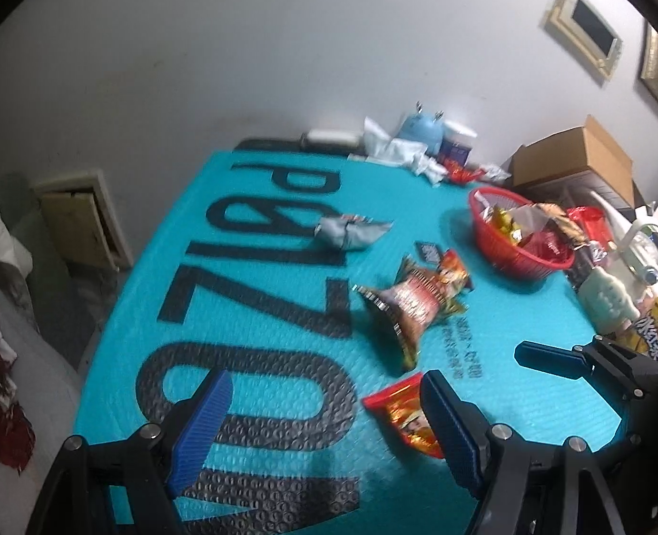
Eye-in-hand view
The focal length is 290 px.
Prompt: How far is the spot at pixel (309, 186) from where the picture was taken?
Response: 16.3 inches

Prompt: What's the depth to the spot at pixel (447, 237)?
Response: 14.8 inches

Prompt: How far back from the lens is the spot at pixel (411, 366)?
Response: 8.3 inches

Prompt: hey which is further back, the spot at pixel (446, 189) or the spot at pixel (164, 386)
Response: the spot at pixel (446, 189)

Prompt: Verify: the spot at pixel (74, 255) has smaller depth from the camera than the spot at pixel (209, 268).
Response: no

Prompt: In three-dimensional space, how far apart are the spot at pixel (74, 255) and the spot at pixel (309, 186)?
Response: 37.1 inches

